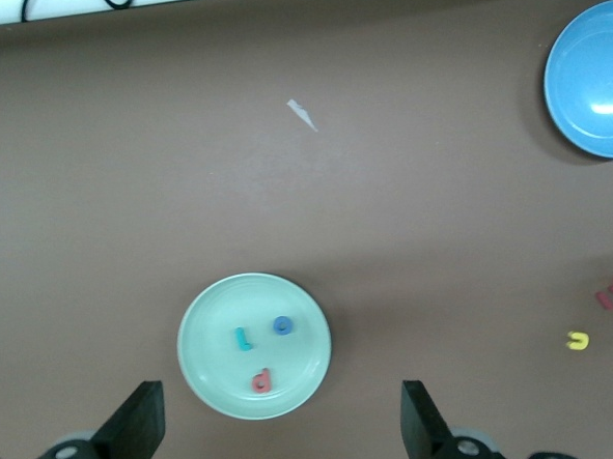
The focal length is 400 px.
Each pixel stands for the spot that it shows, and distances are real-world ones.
Input: Straight-line distance, point 395,453 to point 539,224? Roughly is fine. Spell it out.
Output: three hundred seventy-six millimetres
Input: Point 362,234 is how far from the camera? Roughly is fine. Spell it out.
Output: five hundred forty millimetres
Input: Is point 539,224 more than 900 millimetres from where the picture was taken?
Output: no
Input: depth from camera for point 395,453
Roughly is fine. Spell it out.
Output: five hundred fifty-five millimetres
